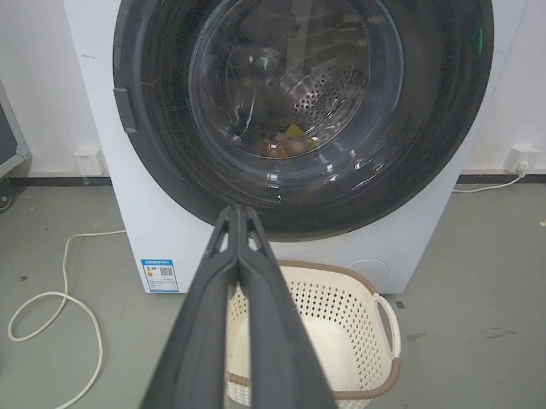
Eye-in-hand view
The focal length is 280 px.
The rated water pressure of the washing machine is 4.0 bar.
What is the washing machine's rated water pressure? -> The washing machine's rated water pressure is 4.0 bar.
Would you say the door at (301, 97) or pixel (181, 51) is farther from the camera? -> the door at (301, 97)
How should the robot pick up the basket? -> Grip it by a handle or the rim
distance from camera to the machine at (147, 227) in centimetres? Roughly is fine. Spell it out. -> fifty-three centimetres
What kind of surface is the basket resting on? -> A smooth grey floor
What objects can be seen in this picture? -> Washing machine, basket, gripper, cables, wall sockets
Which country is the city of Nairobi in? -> Kenya
